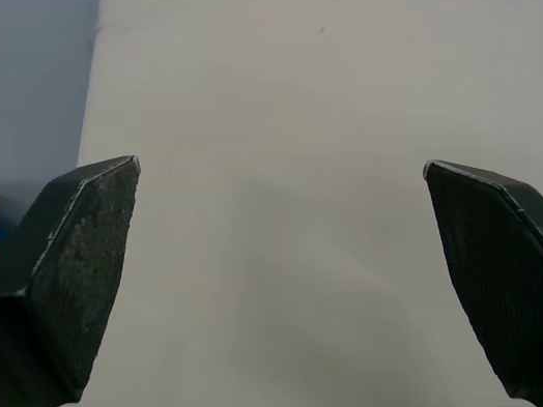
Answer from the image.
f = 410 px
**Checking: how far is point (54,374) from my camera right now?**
0.064 m

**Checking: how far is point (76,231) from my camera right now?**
0.066 m

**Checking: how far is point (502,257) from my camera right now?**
0.070 m

